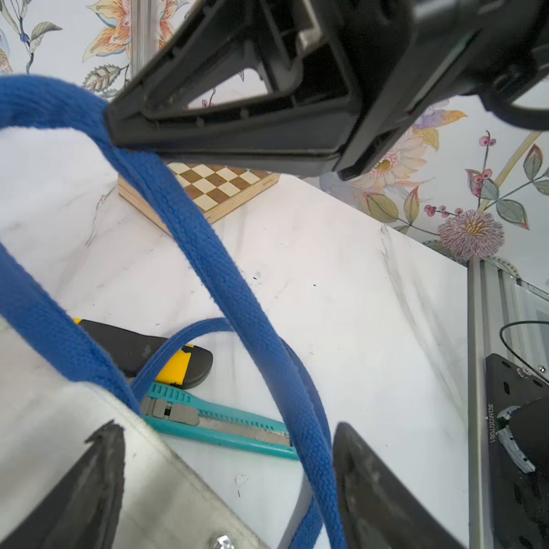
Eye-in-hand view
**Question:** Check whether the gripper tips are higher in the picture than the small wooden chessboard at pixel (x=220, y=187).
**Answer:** no

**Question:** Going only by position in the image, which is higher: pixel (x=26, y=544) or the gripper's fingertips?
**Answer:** the gripper's fingertips

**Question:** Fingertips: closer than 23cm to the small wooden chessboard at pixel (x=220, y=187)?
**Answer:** no

